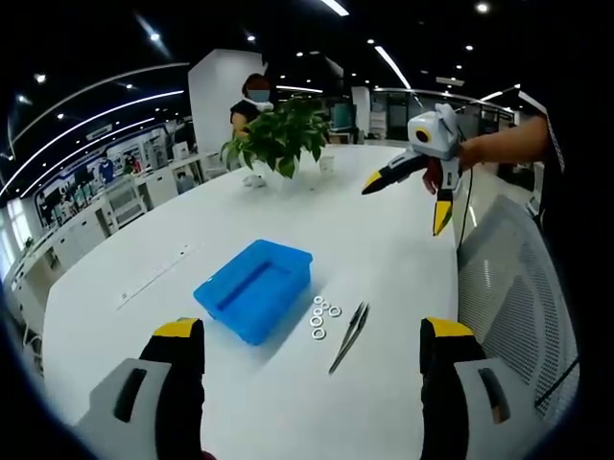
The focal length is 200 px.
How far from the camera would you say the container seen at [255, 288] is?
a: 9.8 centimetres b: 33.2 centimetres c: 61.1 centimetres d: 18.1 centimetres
b
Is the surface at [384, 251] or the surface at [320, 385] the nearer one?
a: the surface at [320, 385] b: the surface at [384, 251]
a
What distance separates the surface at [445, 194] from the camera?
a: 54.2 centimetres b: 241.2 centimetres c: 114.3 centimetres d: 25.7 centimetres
d
